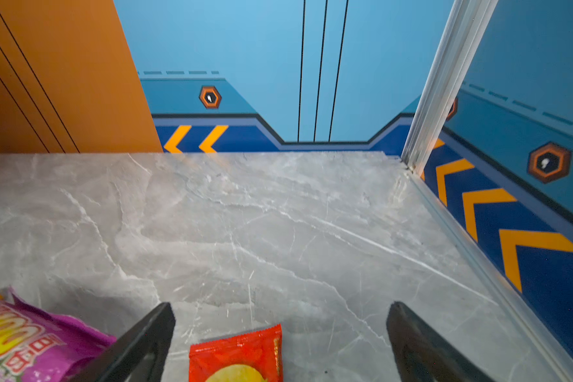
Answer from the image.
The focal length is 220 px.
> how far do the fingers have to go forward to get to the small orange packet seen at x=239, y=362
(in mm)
44 mm or so.
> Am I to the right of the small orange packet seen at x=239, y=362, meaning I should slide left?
Yes.
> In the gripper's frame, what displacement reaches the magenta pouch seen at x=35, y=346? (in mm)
The hand-frame displacement from the fingertips to the magenta pouch seen at x=35, y=346 is 176 mm to the left, 75 mm down and 29 mm forward.
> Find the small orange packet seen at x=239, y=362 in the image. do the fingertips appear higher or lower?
In the image, the fingertips appear higher than the small orange packet seen at x=239, y=362.
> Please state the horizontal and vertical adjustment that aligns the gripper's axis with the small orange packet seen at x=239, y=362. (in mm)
It's 37 mm to the left and 122 mm down.
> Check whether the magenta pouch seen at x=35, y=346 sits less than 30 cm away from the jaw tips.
Yes.
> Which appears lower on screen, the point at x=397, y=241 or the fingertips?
In the image, the fingertips appear lower than the point at x=397, y=241.
